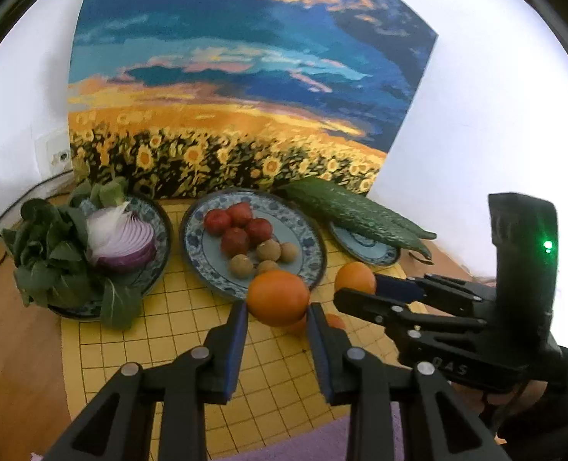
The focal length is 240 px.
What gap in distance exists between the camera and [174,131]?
0.24 m

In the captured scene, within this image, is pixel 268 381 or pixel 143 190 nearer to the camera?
pixel 268 381

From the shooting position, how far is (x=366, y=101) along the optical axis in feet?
0.99

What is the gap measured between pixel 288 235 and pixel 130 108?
0.838 ft

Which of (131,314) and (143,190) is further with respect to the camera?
(143,190)

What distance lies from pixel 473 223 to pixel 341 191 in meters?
0.35

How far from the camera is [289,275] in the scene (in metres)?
0.12

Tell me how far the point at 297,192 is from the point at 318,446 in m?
0.30

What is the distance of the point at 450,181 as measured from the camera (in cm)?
39.1

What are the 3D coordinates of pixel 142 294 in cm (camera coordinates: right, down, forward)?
(-12.4, 5.4, 17.3)

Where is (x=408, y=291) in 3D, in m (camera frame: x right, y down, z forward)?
(0.103, 0.048, 0.169)

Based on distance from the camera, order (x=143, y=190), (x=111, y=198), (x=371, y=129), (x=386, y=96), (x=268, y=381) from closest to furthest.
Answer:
(x=268, y=381) → (x=111, y=198) → (x=143, y=190) → (x=386, y=96) → (x=371, y=129)

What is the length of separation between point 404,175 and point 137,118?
466mm

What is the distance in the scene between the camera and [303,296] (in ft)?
0.39

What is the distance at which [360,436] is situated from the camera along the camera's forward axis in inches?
1.53

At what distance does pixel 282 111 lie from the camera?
27.6cm

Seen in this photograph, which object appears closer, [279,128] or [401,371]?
[401,371]

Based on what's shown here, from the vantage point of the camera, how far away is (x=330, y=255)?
320mm

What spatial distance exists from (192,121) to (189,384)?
0.27 metres

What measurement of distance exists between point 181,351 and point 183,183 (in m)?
0.21

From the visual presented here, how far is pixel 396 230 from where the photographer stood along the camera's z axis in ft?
1.12

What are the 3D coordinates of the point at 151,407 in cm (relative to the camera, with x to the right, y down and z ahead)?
(-4.6, 6.1, 5.4)

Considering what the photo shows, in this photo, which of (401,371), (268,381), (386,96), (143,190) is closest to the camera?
(401,371)
